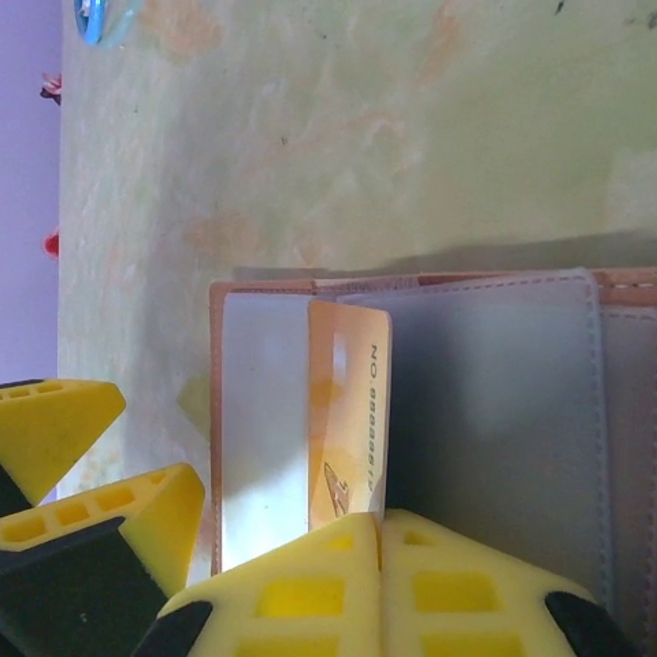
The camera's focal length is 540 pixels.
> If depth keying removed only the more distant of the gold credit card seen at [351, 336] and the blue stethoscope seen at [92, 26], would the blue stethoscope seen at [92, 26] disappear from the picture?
Yes
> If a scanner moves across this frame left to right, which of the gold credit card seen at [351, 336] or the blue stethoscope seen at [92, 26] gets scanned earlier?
The blue stethoscope
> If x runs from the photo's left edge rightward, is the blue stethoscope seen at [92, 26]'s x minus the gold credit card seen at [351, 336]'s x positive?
No
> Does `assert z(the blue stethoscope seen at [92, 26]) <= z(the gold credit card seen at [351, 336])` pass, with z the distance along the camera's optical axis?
No
